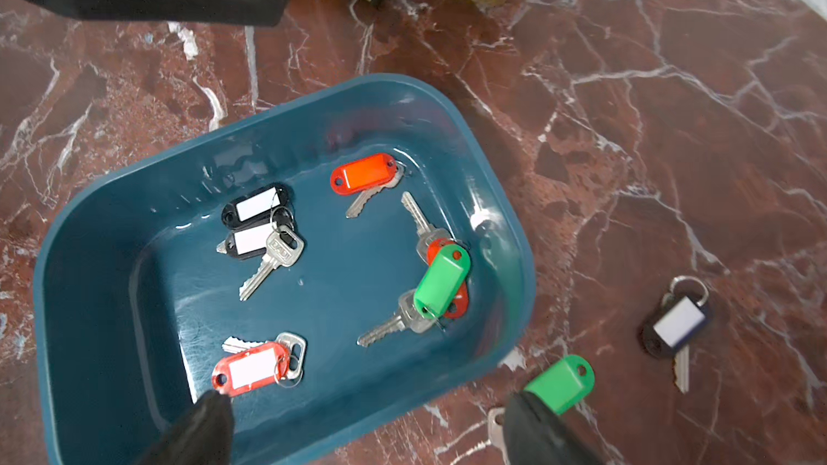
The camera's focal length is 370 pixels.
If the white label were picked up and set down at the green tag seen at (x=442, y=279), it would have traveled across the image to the right.
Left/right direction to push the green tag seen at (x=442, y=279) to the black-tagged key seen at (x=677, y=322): right.
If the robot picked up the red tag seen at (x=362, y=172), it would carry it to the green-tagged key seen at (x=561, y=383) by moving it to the right in the frame.
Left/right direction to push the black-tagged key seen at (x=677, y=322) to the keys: left.
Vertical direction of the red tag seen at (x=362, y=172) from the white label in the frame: up
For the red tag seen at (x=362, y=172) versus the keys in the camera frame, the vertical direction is up.
